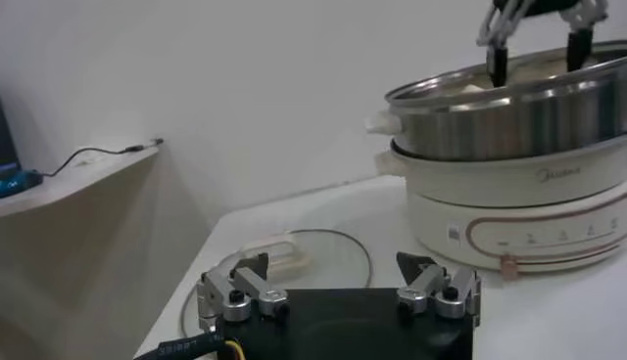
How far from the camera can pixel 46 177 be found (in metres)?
0.65

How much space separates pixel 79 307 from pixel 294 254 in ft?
2.82

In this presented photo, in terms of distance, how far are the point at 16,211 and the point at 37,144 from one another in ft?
1.43

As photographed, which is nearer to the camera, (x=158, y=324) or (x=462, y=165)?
(x=462, y=165)

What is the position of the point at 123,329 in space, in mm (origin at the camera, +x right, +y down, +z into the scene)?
(-577, 437, 973)

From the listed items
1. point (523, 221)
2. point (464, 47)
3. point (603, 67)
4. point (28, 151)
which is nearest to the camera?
point (603, 67)

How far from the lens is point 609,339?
275 mm

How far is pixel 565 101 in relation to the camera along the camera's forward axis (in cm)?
28.9

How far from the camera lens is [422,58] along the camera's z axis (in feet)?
2.35

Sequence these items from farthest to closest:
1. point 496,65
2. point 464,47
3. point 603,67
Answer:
1. point 464,47
2. point 496,65
3. point 603,67

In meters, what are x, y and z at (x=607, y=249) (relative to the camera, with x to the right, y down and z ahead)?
(0.309, 0.068, 0.336)

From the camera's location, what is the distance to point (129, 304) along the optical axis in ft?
3.10

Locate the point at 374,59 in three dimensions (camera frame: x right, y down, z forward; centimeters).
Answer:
(13.6, -28.1, 71.9)

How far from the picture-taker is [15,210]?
46.2cm

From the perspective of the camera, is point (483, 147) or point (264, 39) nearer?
point (483, 147)

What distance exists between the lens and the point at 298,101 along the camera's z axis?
75.0 cm

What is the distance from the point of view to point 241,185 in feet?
2.69

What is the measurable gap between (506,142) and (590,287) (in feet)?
0.57

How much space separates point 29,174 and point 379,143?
0.71 metres

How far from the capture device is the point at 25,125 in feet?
2.54

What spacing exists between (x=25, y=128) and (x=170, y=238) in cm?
43.0

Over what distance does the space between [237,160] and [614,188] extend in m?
0.69

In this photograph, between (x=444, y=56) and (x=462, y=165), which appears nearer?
(x=462, y=165)
